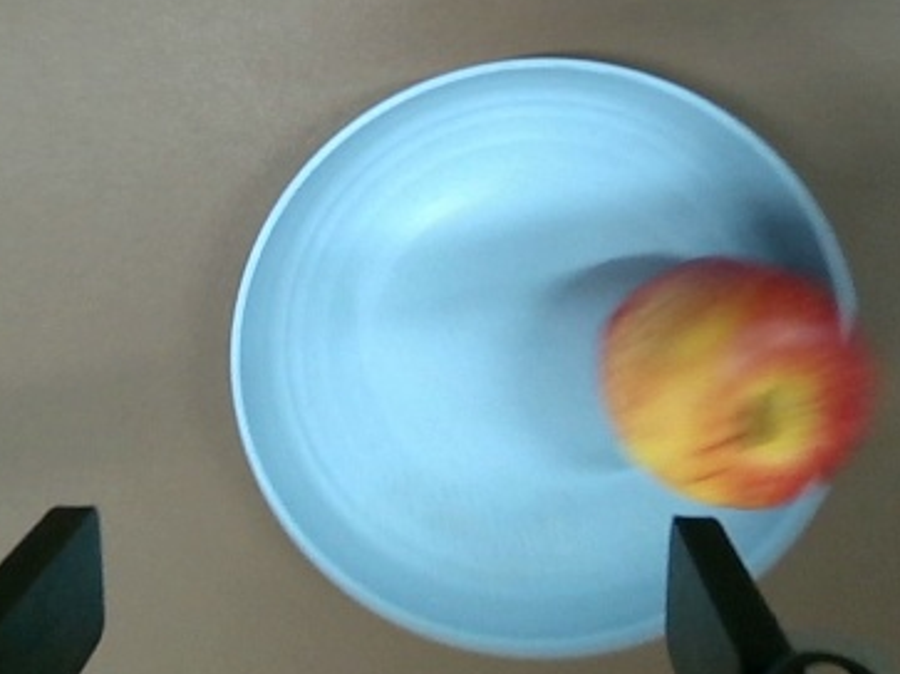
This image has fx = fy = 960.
From the hand camera's perspective, the blue plate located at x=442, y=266 is offset from the gripper centerline by 2.9 cm up.
The left/right gap between the gripper fingers and the blue plate measures 0.9 cm to the right.
To reach the apple, the hand has to go right.
